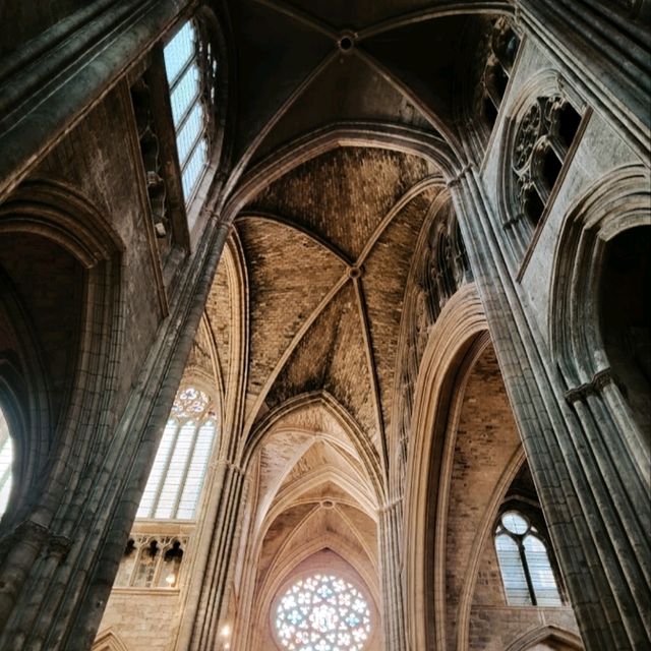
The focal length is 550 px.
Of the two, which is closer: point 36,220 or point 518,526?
point 36,220

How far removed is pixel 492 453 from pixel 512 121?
6460mm

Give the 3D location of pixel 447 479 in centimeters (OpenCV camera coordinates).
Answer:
(236, 299, 1062)

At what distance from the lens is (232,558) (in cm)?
1088

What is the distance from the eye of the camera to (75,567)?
410 centimetres

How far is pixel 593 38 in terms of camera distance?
15.4 feet

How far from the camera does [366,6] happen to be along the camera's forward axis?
9.89 metres

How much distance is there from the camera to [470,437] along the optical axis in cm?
1088

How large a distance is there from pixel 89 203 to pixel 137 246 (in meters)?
1.07

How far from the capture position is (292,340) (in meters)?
14.3

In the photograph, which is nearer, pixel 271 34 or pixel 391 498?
pixel 271 34

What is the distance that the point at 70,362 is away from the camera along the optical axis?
524cm

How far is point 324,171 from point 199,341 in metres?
5.99

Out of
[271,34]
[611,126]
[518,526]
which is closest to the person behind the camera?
[611,126]

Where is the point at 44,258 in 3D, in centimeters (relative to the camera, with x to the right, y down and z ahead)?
(-273, -65, 532)

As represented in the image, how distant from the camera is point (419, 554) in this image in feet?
34.0

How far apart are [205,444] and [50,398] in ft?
31.9

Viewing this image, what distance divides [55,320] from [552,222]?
510cm

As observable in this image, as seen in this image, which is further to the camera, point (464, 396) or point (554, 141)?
point (464, 396)

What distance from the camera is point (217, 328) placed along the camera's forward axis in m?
14.4

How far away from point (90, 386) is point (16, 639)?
6.89 ft

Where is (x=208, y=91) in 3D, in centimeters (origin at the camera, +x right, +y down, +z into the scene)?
(-197, -393, 917)

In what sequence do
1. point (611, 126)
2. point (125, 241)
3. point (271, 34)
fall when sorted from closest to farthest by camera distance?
point (611, 126) < point (125, 241) < point (271, 34)
